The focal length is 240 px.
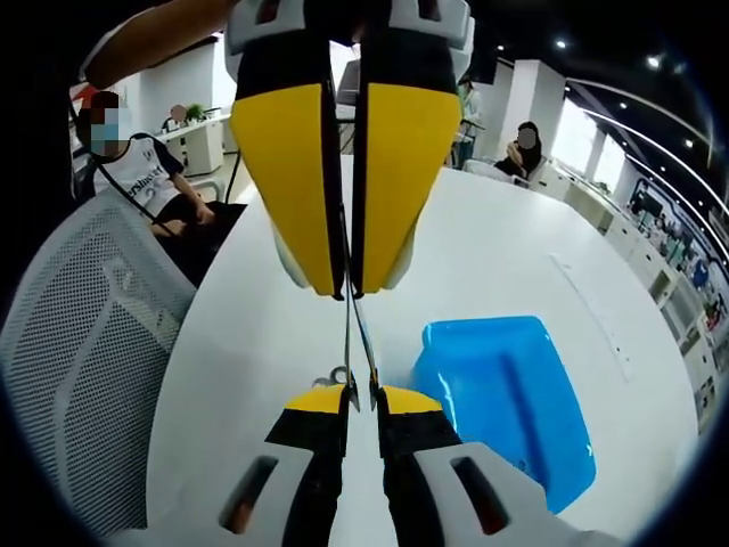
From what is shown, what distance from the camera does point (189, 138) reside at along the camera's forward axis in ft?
7.181

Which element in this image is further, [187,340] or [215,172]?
[215,172]

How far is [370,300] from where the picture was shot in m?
0.248

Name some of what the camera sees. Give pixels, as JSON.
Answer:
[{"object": "tweezers", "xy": [349, 342]}]

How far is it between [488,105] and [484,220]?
4400 mm

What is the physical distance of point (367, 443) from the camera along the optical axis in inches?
5.63

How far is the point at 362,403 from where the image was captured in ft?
0.547

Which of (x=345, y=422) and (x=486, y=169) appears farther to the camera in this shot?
(x=486, y=169)

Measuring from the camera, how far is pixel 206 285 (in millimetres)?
232

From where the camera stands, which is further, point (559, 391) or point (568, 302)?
point (568, 302)

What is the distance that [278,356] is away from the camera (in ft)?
0.614

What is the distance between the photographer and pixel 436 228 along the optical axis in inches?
14.88

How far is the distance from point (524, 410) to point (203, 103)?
17.268ft

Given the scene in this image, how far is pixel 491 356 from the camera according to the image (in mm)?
200

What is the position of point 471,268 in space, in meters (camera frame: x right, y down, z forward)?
(0.142, -0.014, 0.308)

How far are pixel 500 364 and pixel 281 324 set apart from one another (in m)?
0.213

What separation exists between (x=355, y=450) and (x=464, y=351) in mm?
120

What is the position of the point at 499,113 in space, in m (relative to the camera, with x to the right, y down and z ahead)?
(2.396, -3.000, 3.117)
